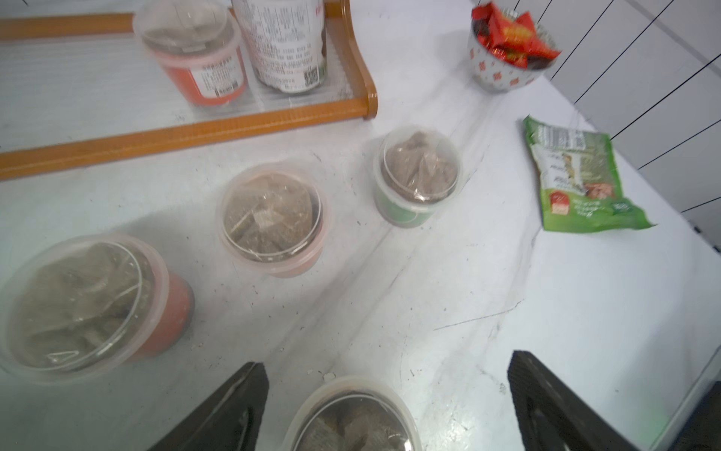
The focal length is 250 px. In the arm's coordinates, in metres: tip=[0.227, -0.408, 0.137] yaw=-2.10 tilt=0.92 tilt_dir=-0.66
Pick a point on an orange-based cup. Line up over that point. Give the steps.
Orange-based cup: at (98, 307)
Going straight down, the gripper lands at: (344, 359)
Offset right in the picture ≈ -0.138 m
Offset up in the picture ≈ 0.026 m
Picture right, in the arm's axes = (cos(yaw), sin(yaw)) = (cos(-2.10), sin(-2.10)) = (-0.505, -0.863)
Picture up, in the arm's axes = (-sin(yaw), cos(yaw)) = (0.863, -0.505)
Move = offset right · picture right + offset up · picture up = -0.138 · (-0.505, -0.863) + 0.026 · (0.863, -0.505) = (0.092, 0.106) m
Target = tip + move = (0.227, -0.408) + (0.092, 0.106) = (0.319, -0.302) m
Length of the move = √(0.092² + 0.106²) = 0.140 m
Lined up before moving (within 0.02 m)? 0.140 ≥ 0.02, so no
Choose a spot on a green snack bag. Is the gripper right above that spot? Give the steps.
Green snack bag: at (584, 204)
Going straight down, the gripper lands at: (344, 359)
Offset right in the picture ≈ 0.256 m
Offset up in the picture ≈ 0.141 m
Picture right, in the arm's axes = (cos(yaw), sin(yaw)) = (cos(-2.10), sin(-2.10)) = (-0.505, -0.863)
Picture up, in the arm's axes = (-sin(yaw), cos(yaw)) = (0.863, -0.505)
Move = offset right · picture right + offset up · picture up = 0.256 · (-0.505, -0.863) + 0.141 · (0.863, -0.505) = (-0.008, -0.292) m
Target = tip + move = (0.227, -0.408) + (-0.008, -0.292) = (0.219, -0.700) m
Length of the move = √((-0.008)² + (-0.292)²) = 0.292 m
Lined up (within 0.02 m)? 0.292 ≥ 0.02, so no
